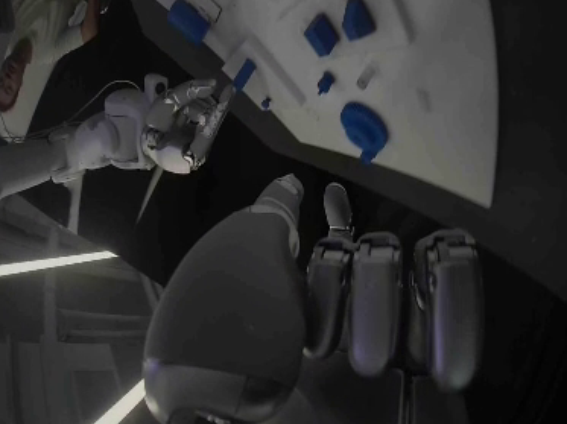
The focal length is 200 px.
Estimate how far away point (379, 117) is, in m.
0.200
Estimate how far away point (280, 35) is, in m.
0.181
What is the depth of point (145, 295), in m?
2.485
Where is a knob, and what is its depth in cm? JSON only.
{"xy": [364, 129], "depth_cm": 21.4}
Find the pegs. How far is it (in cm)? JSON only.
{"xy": [357, 22], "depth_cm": 9.9}
